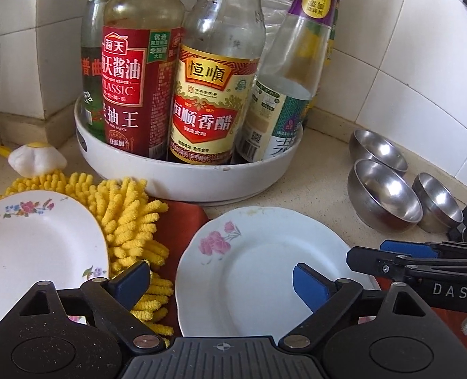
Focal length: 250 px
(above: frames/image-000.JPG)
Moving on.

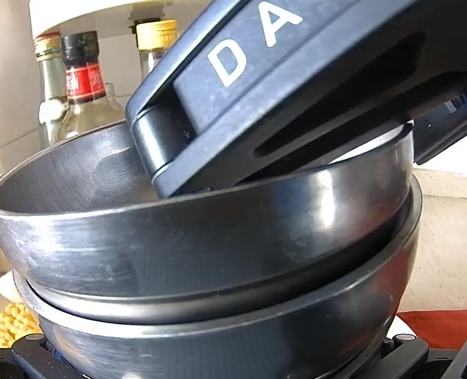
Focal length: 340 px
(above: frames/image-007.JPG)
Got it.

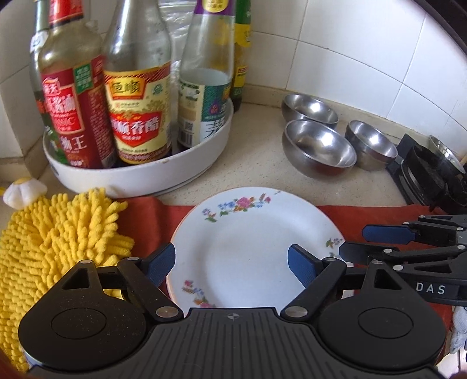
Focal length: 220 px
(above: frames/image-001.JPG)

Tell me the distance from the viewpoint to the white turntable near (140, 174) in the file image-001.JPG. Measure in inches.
8.1
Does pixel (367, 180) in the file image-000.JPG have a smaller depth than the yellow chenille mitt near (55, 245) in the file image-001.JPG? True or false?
False
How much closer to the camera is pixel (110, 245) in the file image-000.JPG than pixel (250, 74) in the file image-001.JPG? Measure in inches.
9.5
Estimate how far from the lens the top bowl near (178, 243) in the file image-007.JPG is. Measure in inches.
1.9
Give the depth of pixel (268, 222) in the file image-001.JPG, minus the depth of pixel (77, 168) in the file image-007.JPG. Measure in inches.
3.6
